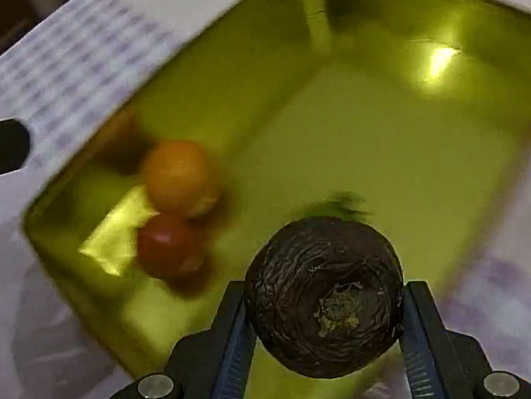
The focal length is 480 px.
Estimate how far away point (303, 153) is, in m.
0.25
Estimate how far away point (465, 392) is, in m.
0.08
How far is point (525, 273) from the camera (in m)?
0.19
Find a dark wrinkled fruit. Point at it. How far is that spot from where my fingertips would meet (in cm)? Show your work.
Where the fingertips would meet: at (332, 301), depth ≈ 12.9 cm
Dark wrinkled fruit: at (326, 280), depth ≈ 10.9 cm
Ahead = object depth - fingertip depth = 10.9 - 12.9 = -2.0 cm
Right of the fingertips ≈ -0.2 cm
Down from the fingertips ≈ -1.1 cm
Distance = √(ahead² + right² + down²) = √((-2.0)² + (-0.2)² + (-1.1)²) = 2.3 cm
